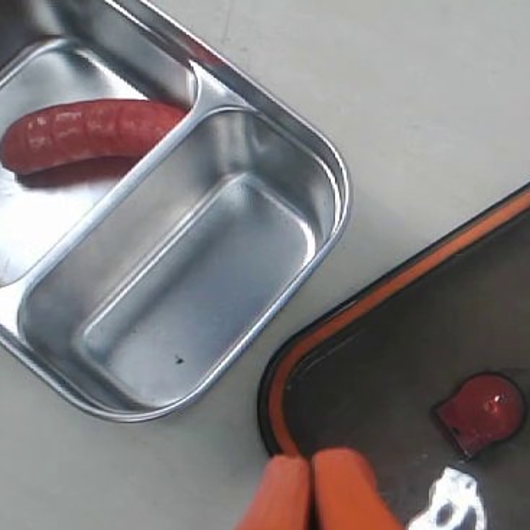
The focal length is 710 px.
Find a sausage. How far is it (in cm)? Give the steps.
Pixel: (67, 133)
Edges: (86, 102), (95, 157)
Size in pixels = sqrt((95 - 86)^2 + (157 - 102)^2) = 56 px
True size ≈ 2.7 cm
Depth = focal length * true size / size in pixels = 710 * 2.7 / 56 = 34.2 cm
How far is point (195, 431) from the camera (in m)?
0.336
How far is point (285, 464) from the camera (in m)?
0.111
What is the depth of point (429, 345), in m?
0.348
